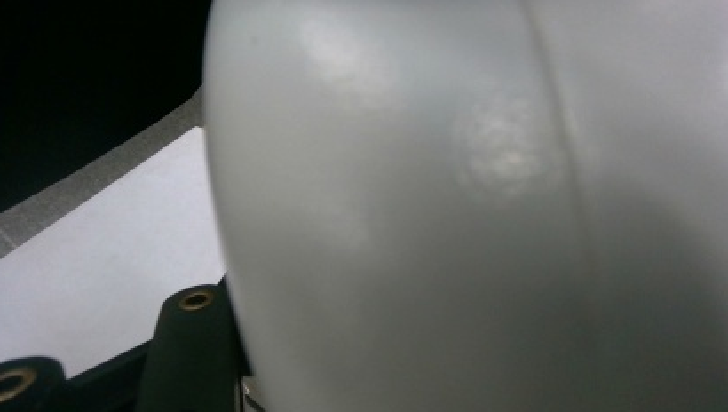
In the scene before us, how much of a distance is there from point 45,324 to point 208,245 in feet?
0.46

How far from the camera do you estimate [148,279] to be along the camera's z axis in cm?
34.8

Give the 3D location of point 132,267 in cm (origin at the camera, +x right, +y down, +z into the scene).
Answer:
(-21.4, 5.7, 35.6)

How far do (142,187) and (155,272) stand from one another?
0.392ft

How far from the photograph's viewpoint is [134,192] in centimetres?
41.7

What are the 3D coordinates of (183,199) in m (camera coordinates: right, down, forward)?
(-0.191, -0.007, 0.410)

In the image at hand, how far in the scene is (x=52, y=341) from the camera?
311mm

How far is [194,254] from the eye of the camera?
1.196ft

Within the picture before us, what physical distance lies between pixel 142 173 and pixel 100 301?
0.16 m

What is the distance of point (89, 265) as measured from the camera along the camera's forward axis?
1.176 ft

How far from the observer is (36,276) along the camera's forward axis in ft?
1.15

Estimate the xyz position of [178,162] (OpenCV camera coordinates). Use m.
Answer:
(-0.214, -0.050, 0.446)

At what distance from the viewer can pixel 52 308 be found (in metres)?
0.33

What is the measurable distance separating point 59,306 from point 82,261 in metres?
0.04

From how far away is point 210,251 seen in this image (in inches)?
14.42

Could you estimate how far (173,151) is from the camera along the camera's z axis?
459 millimetres
